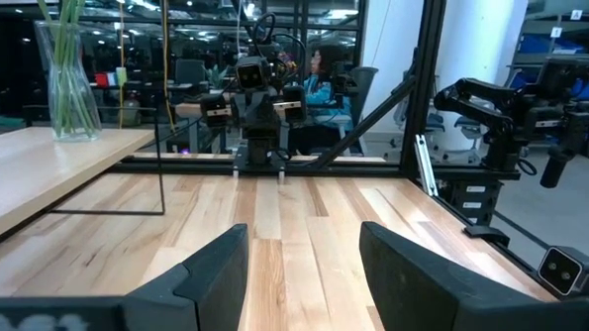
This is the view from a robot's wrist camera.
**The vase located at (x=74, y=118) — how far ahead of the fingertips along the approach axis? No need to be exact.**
approx. 13 in

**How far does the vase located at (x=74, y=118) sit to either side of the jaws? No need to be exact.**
11 in left

